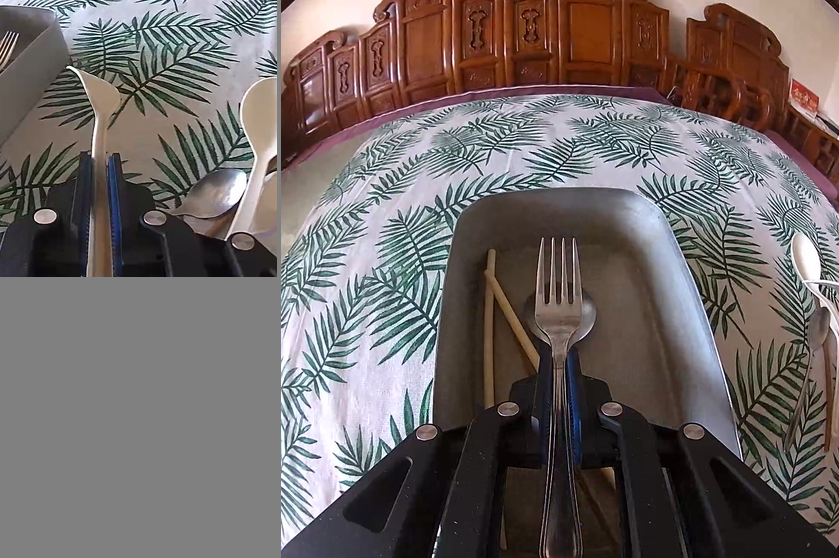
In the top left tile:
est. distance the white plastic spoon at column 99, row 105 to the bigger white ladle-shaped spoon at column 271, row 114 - 134mm
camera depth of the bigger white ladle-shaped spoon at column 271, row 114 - 205mm
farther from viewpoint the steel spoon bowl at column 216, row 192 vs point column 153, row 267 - The steel spoon bowl at column 216, row 192
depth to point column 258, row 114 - 206mm
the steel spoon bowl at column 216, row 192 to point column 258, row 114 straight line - 69mm
